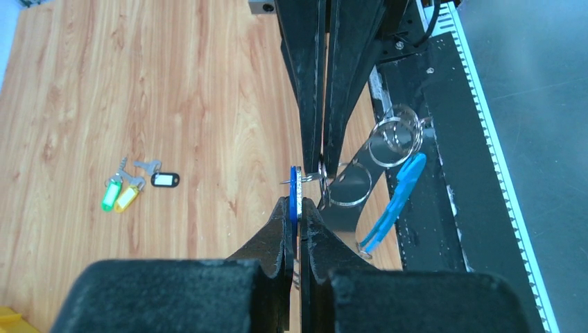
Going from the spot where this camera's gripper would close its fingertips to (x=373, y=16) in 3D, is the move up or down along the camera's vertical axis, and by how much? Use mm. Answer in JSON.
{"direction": "up", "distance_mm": 70}

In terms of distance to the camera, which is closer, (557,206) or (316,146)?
(316,146)

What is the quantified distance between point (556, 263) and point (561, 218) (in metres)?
0.047

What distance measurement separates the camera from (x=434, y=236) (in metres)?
0.336

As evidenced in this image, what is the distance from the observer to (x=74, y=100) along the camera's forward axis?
0.538 metres

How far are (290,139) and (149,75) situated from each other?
0.288 metres

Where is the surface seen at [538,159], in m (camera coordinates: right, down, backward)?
(0.267, -0.010, -0.331)

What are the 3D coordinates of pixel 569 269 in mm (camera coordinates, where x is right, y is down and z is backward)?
(271, 100, -297)

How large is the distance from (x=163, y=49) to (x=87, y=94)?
16.4 centimetres

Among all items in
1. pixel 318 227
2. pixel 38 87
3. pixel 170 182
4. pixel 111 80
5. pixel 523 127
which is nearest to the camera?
pixel 318 227

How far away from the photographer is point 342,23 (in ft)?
0.343

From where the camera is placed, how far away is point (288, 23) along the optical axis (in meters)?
0.106

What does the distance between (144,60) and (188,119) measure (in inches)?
6.48

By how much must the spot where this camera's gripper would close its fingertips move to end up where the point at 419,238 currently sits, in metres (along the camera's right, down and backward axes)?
(0.138, 0.061, -0.190)

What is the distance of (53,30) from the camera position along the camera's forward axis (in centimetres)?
61.0

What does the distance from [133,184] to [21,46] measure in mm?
462

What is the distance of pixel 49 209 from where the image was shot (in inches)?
18.96

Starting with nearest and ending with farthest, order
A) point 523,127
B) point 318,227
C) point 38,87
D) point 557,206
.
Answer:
1. point 318,227
2. point 557,206
3. point 523,127
4. point 38,87

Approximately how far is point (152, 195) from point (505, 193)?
46.0 centimetres

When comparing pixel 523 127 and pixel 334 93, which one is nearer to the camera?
pixel 334 93

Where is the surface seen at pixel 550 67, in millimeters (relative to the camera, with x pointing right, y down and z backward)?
(300, -121, -354)

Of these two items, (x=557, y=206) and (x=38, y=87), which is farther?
(x=38, y=87)

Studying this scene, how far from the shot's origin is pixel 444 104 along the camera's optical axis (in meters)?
0.372

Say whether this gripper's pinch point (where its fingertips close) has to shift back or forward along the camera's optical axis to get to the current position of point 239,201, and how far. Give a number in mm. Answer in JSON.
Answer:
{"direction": "forward", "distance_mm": 257}

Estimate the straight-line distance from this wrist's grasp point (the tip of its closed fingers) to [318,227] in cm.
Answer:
4.5

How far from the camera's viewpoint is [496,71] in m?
0.369

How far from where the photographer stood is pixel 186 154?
1.468 ft
